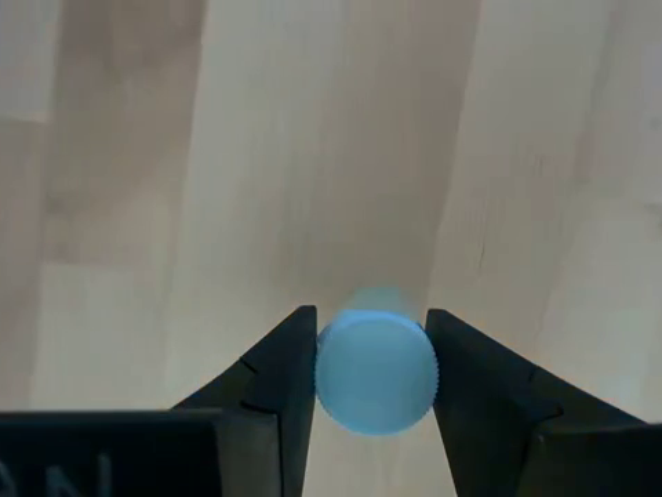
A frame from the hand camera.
Comparing the pale blue cap @ 371,376 with the spot at pixel 295,80, the nearer to the camera is the pale blue cap @ 371,376.
From the pale blue cap @ 371,376 to the spot at pixel 497,25 it is 13.1cm.
Measured from the camera, the spot at pixel 222,211 is 16.0cm away.
The segment joining the spot at pixel 295,80 and the spot at pixel 222,211 has a length of 5.3cm.
Looking through the camera, the spot at pixel 255,222 is about 16.1cm away.
The distance from the camera to the spot at pixel 622,307 is 17.0cm.
Seen from the camera, the spot at pixel 120,123 lies at a depth of 15.5cm.
Along the camera's viewing axis, the spot at pixel 497,25 is 15.6cm out.
